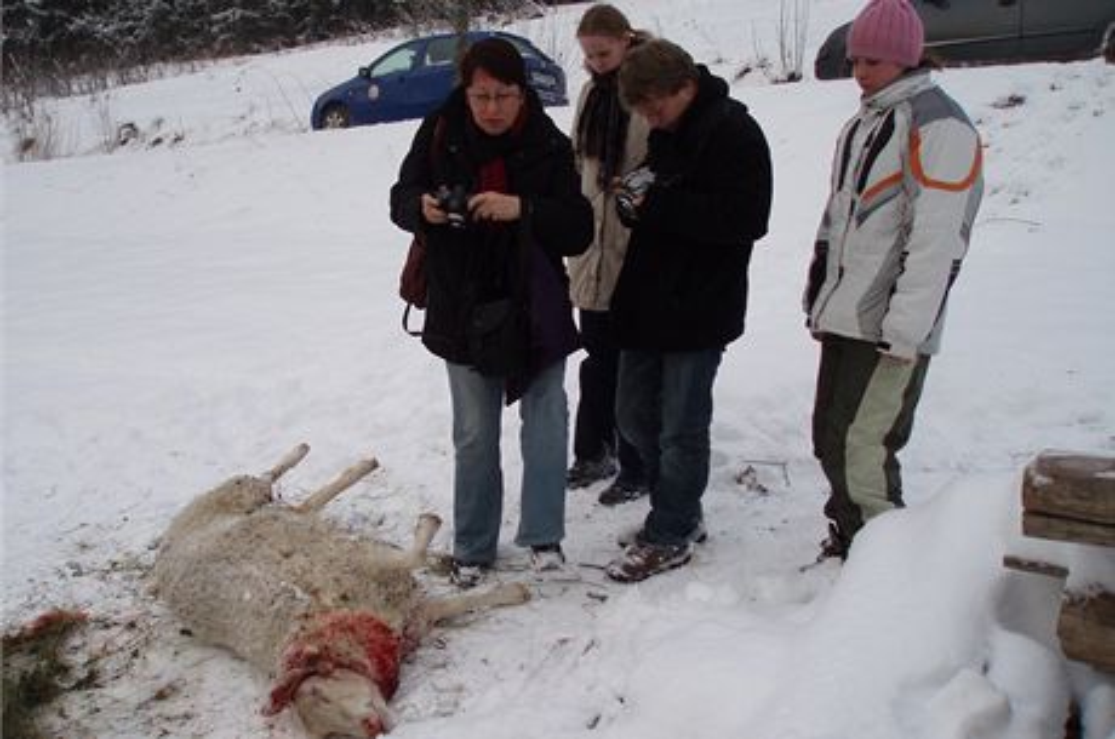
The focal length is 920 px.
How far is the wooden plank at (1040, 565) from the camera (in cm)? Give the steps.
Opposite edges: (1003, 560), (1068, 573)
Physical size: about 14.8 cm
Size in pixels = sqrt((1068 - 1003)^2 + (573 - 560)^2) = 66 px
Depth = focal length * physical size / size in pixels = 920 * 14.8 / 66 = 206.3 cm
